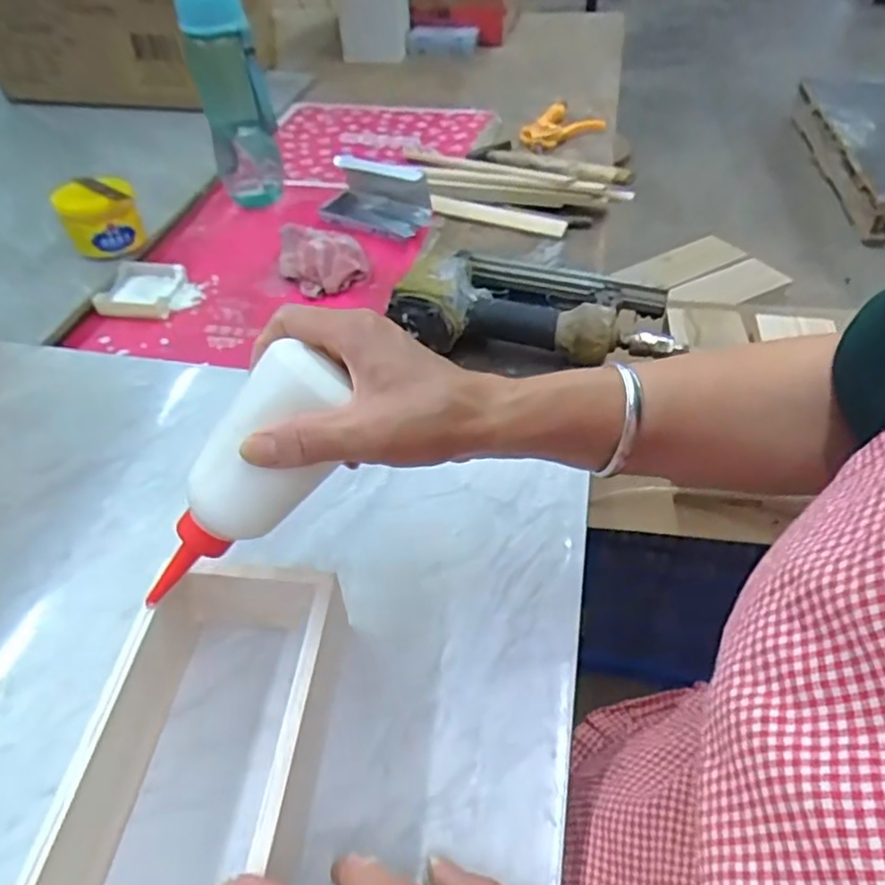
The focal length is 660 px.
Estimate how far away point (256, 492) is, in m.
0.313
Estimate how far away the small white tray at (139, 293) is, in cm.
70.1
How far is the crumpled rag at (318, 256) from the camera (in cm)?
70.8
